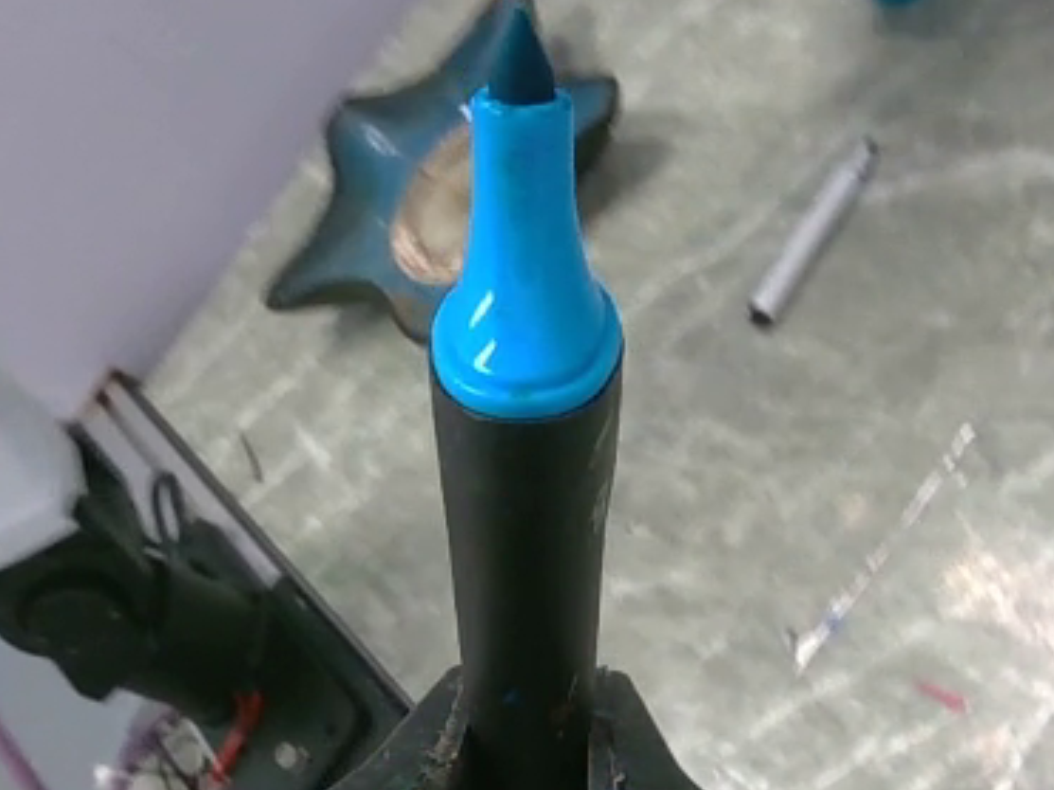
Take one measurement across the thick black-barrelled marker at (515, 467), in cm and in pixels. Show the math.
Real size ≈ 1.5 cm
Endpoints: (441, 467), (612, 467)
Apparent size = 612 - 441 = 171 px
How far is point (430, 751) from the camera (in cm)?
11.1
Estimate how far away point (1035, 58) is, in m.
0.42
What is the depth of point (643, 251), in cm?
50.1
